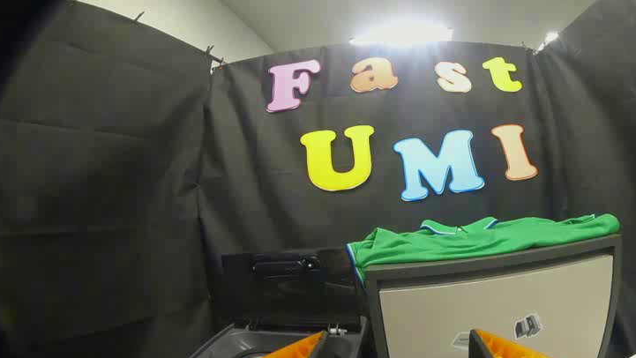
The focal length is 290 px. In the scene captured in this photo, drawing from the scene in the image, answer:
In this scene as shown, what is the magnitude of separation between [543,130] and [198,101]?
165.2 cm

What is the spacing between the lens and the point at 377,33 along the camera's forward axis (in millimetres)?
2696

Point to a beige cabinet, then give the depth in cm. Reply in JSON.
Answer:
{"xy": [495, 301], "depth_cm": 29.4}

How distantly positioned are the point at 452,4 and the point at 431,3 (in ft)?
0.663

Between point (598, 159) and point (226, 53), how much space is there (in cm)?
224.4

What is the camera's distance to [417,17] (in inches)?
92.31

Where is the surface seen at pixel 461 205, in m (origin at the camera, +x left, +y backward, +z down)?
(-0.569, -1.045, 0.112)

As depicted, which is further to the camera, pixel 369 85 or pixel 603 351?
pixel 369 85

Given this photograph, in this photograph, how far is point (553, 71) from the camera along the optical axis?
3.200 ft

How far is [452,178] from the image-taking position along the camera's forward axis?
108.3cm

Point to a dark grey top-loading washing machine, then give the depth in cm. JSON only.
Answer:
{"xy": [248, 354], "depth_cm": 58.8}

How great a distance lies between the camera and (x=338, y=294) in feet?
1.989

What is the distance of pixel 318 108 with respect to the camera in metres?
1.338

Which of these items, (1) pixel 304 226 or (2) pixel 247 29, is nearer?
(1) pixel 304 226

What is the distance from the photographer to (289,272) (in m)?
0.645

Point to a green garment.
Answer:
(482, 236)

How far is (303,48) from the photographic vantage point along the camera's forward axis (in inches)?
57.14

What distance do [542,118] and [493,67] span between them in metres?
0.412

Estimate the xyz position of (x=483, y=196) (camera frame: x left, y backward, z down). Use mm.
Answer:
(-658, -1019, 67)

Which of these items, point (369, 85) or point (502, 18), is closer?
point (369, 85)
